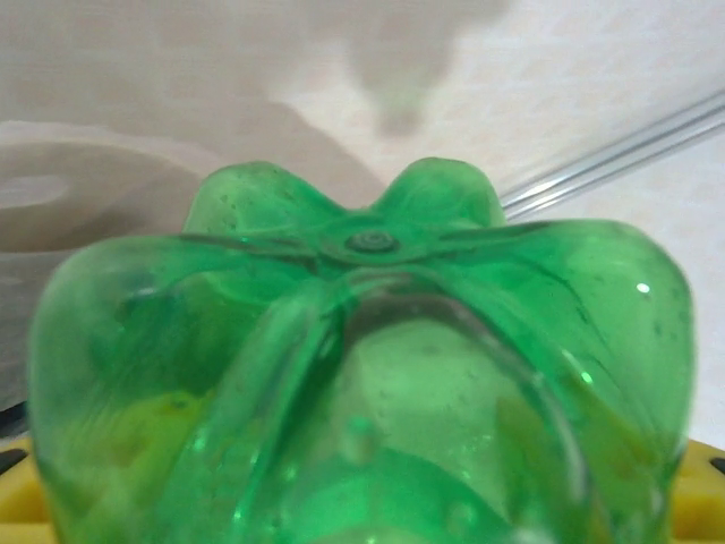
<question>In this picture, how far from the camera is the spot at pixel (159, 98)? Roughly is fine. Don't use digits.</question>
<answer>three hundred fifteen millimetres</answer>
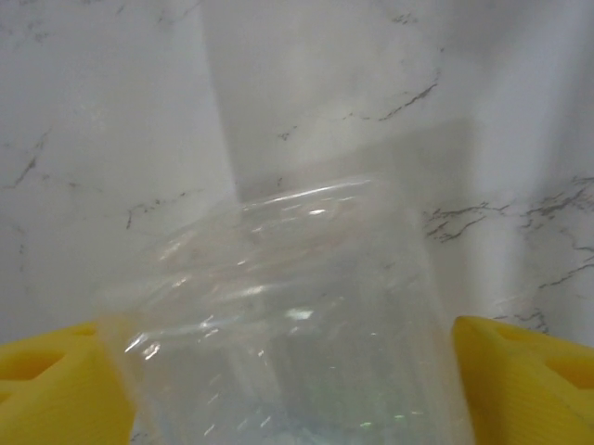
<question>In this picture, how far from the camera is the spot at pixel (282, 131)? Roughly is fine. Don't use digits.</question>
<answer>one hundred thirteen millimetres</answer>
